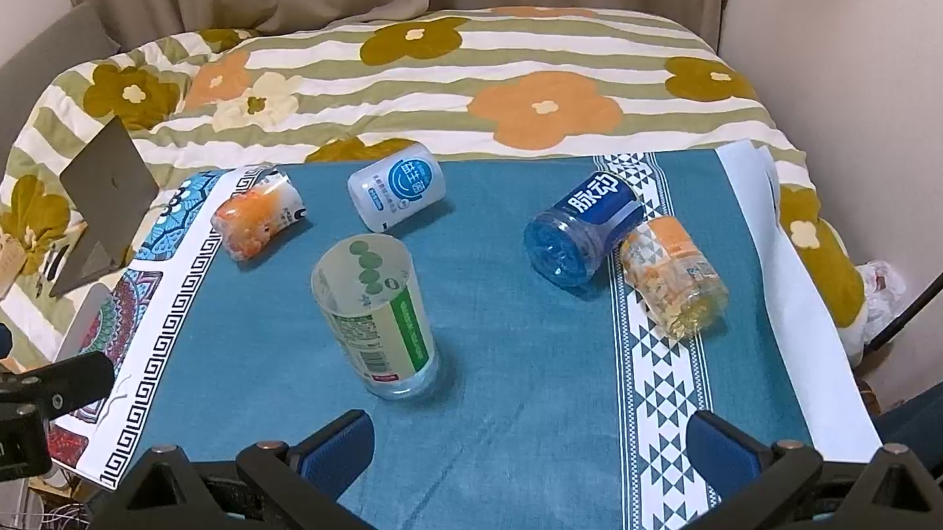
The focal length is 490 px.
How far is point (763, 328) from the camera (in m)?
0.35
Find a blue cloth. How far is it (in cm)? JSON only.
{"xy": [509, 456], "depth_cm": 30.4}
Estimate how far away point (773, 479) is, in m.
0.07
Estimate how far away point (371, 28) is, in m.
1.07
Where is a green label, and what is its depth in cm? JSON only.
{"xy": [404, 311], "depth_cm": 26.5}
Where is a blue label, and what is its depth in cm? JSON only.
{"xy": [411, 175], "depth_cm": 39.1}
